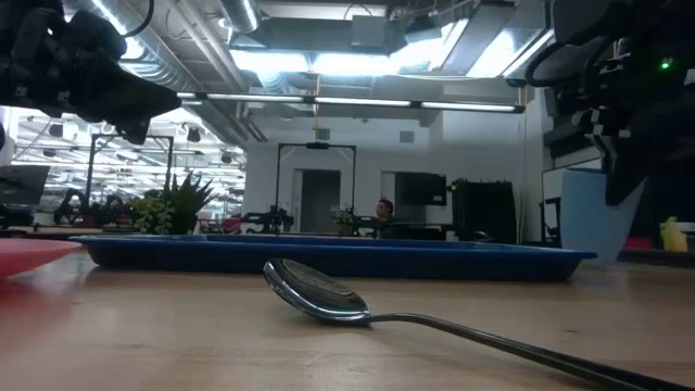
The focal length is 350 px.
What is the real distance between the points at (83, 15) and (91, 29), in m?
0.021
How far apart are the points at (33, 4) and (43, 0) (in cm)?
1.4
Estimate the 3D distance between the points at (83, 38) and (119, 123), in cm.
9.1
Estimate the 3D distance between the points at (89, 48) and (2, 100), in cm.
10.3
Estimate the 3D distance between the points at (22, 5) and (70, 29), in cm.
10.5
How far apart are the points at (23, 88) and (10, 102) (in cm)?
3.5
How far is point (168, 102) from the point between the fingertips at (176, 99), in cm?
1.1
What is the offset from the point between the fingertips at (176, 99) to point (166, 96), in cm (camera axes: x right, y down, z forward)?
-0.5, -0.1, -1.1
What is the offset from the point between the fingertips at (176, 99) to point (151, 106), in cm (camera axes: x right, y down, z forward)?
-2.9, 0.8, 0.3
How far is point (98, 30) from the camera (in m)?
0.384
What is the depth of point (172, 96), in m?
0.381
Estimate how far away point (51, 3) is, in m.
0.398
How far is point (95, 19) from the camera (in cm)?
38.0
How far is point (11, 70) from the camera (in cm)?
35.7
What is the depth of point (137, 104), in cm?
37.4
